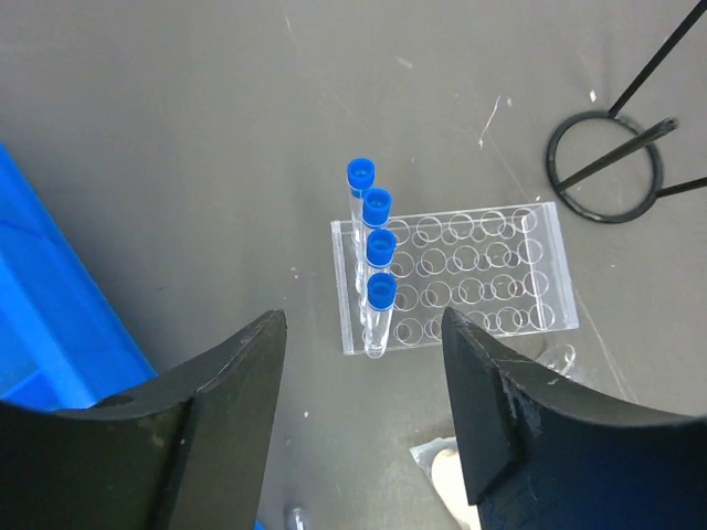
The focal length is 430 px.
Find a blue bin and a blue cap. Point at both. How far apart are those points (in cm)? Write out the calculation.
Blue bin: at (70, 353), depth ≈ 18.2 cm
Blue cap: at (381, 284), depth ≈ 19.2 cm
Difference in the image plane ≈ 13.6 cm
Depth difference = 19.2 − 18.2 = 1.0 cm
Total distance = √(difference in the image plane² + depth difference²) = √(13.6² + 1.0²) = 13.6 cm
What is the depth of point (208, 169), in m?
0.284
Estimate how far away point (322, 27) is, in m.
0.307
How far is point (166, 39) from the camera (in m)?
0.300
